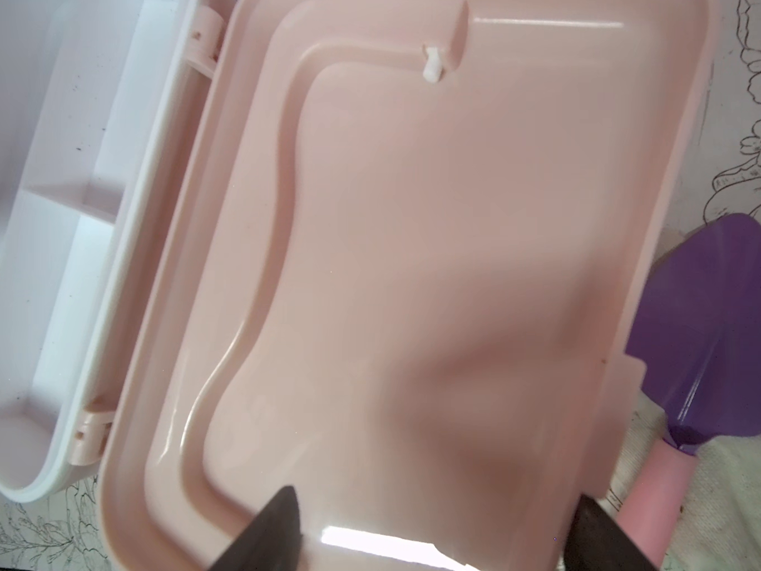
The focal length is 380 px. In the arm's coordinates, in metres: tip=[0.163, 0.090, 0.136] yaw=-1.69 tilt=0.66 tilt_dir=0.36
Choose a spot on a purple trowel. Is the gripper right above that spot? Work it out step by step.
Purple trowel: at (724, 326)
Going straight down, the gripper lands at: (449, 484)
Error right in the image ≈ 0.105 m
Error up in the image ≈ 0.048 m
Image right, in the arm's axes = (cos(yaw), sin(yaw)) = (cos(-1.69), sin(-1.69)) = (-0.119, -0.993)
Image up, in the arm's axes = (-sin(yaw), cos(yaw)) = (0.993, -0.119)
Move = error right × image right + error up × image up = 0.105 × (-0.119, -0.993) + 0.048 × (0.993, -0.119) = (0.035, -0.110) m
Target = tip + move = (0.163, 0.090) + (0.035, -0.110) = (0.198, -0.020) m
Length of the move = √(0.035² + (-0.110)²) = 0.115 m
Lined up (within 0.02 m)? 0.115 ≥ 0.02, so no
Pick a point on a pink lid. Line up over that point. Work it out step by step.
Pink lid: at (424, 256)
Going straight down, the gripper lands at: (449, 484)
Error right in the image ≈ -0.008 m
Error up in the image ≈ 0.065 m
Image right, in the arm's axes = (cos(yaw), sin(yaw)) = (cos(-1.69), sin(-1.69)) = (-0.119, -0.993)
Image up, in the arm's axes = (-sin(yaw), cos(yaw)) = (0.993, -0.119)
Move = error right × image right + error up × image up = -0.008 × (-0.119, -0.993) + 0.065 × (0.993, -0.119) = (0.065, 0.000) m
Target = tip + move = (0.163, 0.090) + (0.065, 0.000) = (0.228, 0.090) m
Length of the move = √(0.065² + 0.000²) = 0.065 m
Already lined up (within 0.02 m)? 0.065 ≥ 0.02, so no
